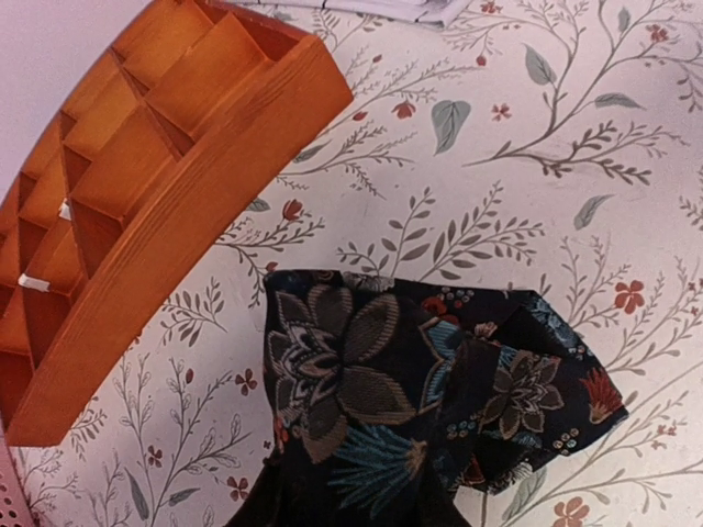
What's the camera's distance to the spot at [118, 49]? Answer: about 28.2 centimeters
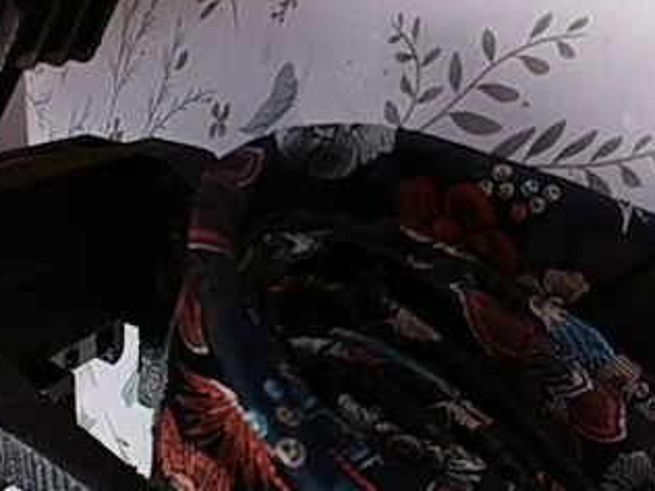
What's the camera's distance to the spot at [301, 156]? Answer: about 11.1 centimeters
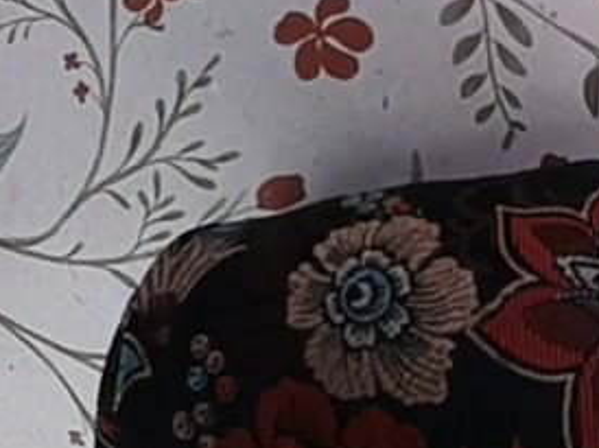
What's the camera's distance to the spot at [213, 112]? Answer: about 13.9 centimeters
